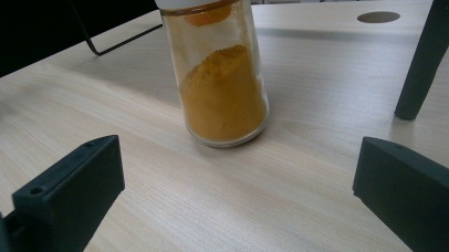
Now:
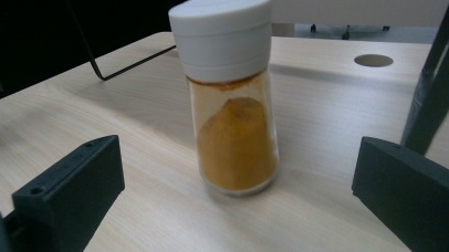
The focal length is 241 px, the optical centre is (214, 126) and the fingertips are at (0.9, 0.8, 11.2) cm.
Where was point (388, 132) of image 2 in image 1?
[391, 81]
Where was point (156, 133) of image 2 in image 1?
[147, 97]
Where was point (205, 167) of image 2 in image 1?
[189, 120]
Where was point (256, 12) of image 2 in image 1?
out of view
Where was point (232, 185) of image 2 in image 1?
[218, 134]
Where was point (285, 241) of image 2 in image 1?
[273, 188]
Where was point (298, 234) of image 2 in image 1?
[286, 181]
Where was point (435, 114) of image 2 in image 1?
[434, 53]
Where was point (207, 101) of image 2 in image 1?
[185, 40]
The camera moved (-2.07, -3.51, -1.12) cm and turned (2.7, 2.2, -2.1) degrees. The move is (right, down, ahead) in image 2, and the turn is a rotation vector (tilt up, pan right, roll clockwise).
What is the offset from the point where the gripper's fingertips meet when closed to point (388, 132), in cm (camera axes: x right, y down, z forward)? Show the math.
Same point in image 1: (391, 81)
Lens distortion: small
Without the rotation = (391, 81) rotated by (-2.7, -2.2, 2.1) degrees = (377, 100)
Shift in y = 100 − 132 = -32 px
Pixels from centre = 100 − 126 = -26 px
Depth = (focal length × move down − pixels from centre × move ahead) / shift = (241 × (-3.51) − (-26) × (-1.12)) / (-32) = (-845.91 − 29.12) / (-32) = -875.03 / (-32) = 27.3 cm
Right of the camera ≈ 20.0 cm
Down from the camera ≈ 0.6 cm
Offset = (right, down, depth) − fingertips = (20.0, 0.6, 27.3) − (0.9, 0.8, 11.2) = (19.1, -0.2, 16.1) cm
Would the fingertips close on that exact spot? no
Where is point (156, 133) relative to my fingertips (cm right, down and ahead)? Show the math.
Same point in image 1: (147, 97)
Lens distortion: small
Without the rotation = (147, 97) rotated by (-2.7, -2.2, 2.1) degrees = (138, 106)
Shift in y = 106 − 133 = -27 px
Pixels from centre = 106 − 126 = -20 px
Depth = (focal length × move down − pixels from centre × move ahead) / shift = (241 × (-3.51) − (-20) × (-1.12)) / (-27) = (-845.91 − 22.4) / (-27) = -868.31 / (-27) = 32.2 cm
Right of the camera = (x − centre x) × depth / focal length = (156 − 214) × 32.2 / 241 = -7.7 cm
Down from the camera = (y − centre y) × depth / focal length = (133 − 126) × 32.2 / 241 = 0.9 cm
Offset = (right, down, depth) − fingertips = (-7.7, 0.9, 32.2) − (0.9, 0.8, 11.2) = (-8.6, 0.1, 21.0) cm
Would the fingertips close on that exact spot? no
